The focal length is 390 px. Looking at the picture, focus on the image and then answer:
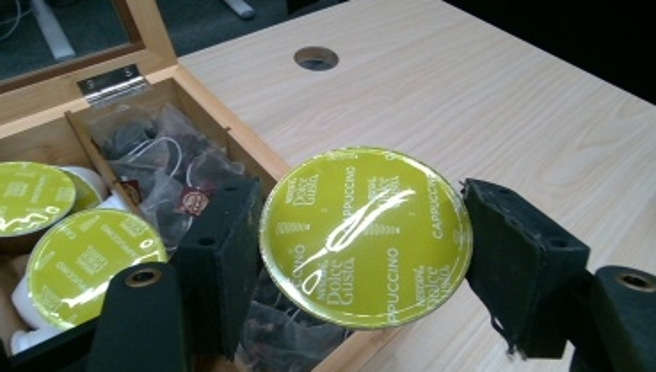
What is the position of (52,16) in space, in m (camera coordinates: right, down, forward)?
(-1.189, -0.728, 1.660)

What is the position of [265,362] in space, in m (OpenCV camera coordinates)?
(-0.028, 0.080, 0.174)

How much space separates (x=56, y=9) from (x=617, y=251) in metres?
2.216

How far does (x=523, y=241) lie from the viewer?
0.234 feet

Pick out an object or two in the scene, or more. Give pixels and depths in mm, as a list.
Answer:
- green-lidded capsule (365, 237): 82 mm

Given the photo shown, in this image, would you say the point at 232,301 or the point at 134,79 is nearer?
the point at 232,301

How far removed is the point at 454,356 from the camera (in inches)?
8.98

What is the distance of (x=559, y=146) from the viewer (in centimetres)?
36.3

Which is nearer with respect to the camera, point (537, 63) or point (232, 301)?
point (232, 301)

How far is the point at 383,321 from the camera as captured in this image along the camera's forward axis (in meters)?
0.071

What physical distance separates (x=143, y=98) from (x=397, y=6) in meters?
0.399

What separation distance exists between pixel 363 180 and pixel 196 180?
0.163 meters

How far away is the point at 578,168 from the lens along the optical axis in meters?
0.346

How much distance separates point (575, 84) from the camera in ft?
1.434

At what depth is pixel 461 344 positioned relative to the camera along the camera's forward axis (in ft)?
0.765

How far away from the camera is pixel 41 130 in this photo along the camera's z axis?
0.231 metres

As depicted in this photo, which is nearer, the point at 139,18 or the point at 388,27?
the point at 139,18

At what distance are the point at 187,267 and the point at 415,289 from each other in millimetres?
43
